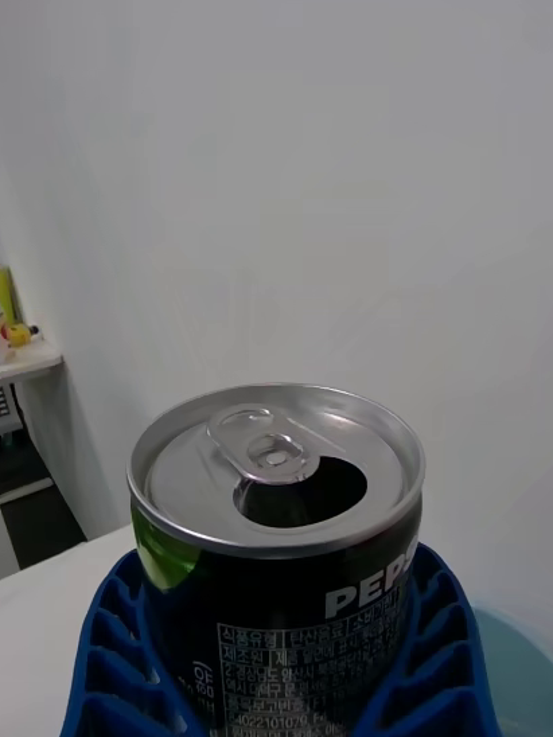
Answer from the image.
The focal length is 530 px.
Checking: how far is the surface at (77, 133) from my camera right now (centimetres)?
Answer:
That's 86 cm.
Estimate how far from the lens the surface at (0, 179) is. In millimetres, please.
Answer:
It's 1541 mm away.
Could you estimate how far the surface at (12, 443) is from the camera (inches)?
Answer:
About 128 in from the camera.
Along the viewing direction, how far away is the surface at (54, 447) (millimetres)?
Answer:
Somewhere near 2275 mm.
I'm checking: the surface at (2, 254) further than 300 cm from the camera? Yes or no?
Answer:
no
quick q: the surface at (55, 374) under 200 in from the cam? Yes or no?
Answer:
yes
